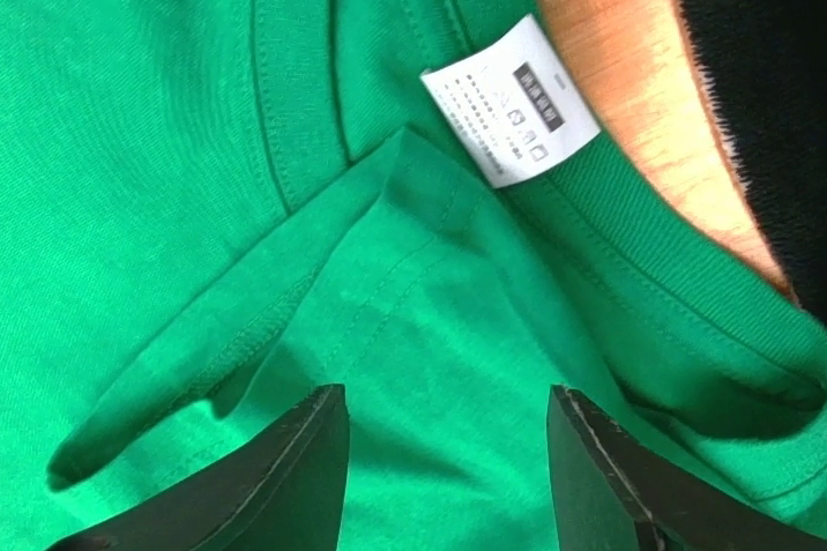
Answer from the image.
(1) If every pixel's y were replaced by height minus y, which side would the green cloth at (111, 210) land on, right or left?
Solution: left
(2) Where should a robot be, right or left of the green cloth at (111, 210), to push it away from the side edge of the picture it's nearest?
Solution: left
